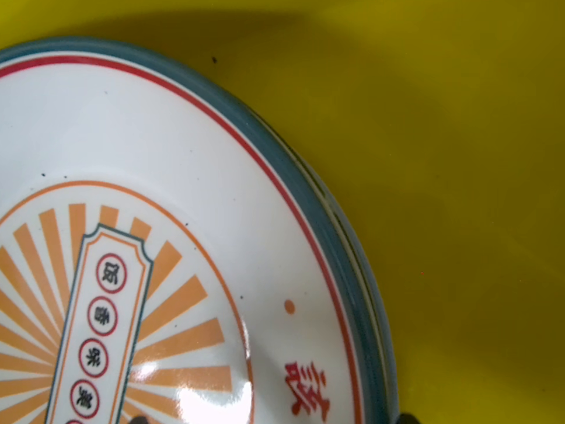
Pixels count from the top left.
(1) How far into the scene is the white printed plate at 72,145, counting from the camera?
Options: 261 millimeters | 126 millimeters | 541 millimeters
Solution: 126 millimeters
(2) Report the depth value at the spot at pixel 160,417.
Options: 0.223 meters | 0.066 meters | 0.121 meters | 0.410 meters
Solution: 0.121 meters
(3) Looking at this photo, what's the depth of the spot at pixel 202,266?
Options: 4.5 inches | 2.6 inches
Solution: 4.5 inches
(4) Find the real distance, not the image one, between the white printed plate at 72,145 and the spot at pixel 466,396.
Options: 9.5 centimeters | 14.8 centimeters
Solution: 14.8 centimeters
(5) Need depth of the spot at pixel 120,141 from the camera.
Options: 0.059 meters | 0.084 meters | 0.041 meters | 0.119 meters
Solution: 0.119 meters
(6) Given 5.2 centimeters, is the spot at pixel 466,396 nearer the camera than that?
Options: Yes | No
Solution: No
